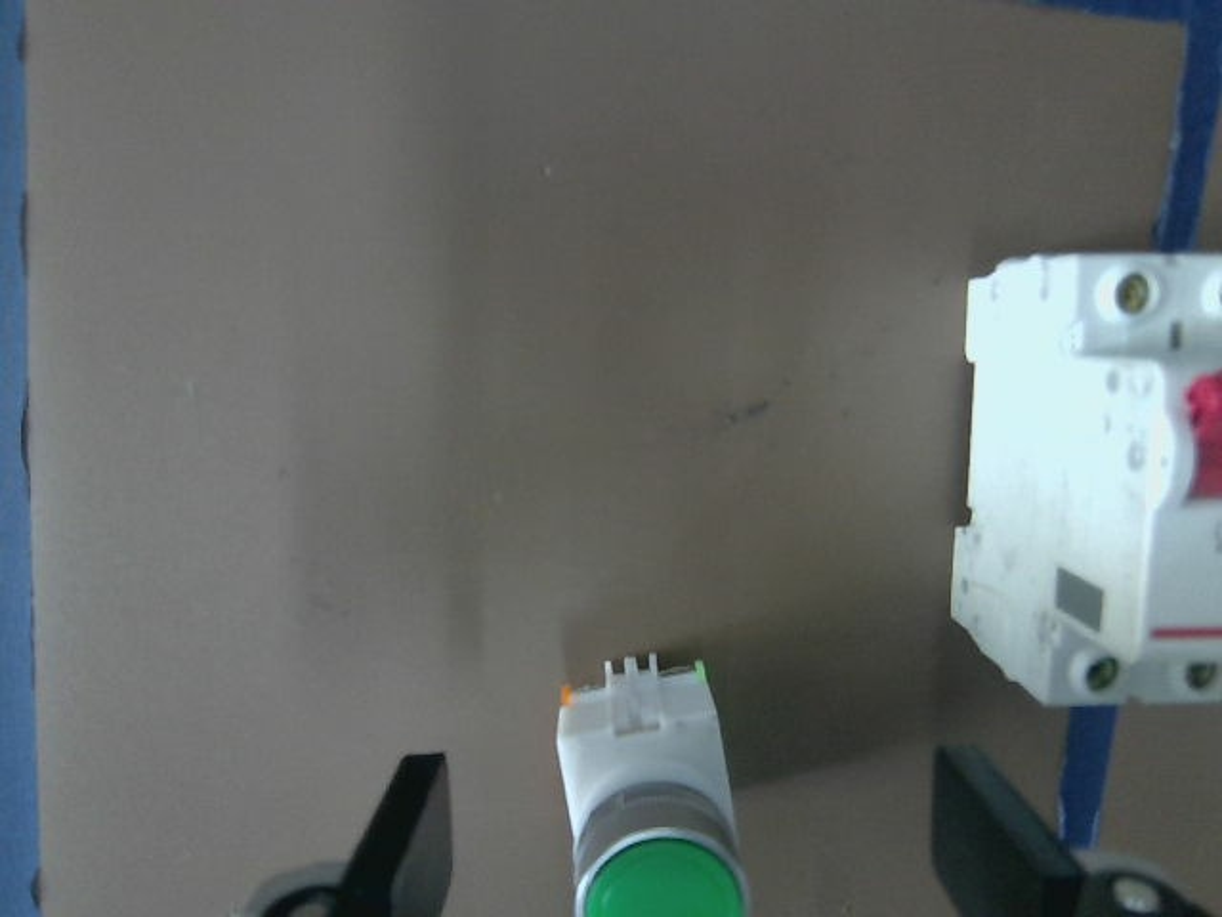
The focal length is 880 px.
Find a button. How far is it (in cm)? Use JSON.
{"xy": [652, 812], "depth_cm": 14.4}
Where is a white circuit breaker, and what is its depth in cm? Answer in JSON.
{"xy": [1098, 488], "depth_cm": 13.9}
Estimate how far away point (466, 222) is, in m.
0.180
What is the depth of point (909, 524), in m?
0.192
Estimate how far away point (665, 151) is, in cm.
17.9
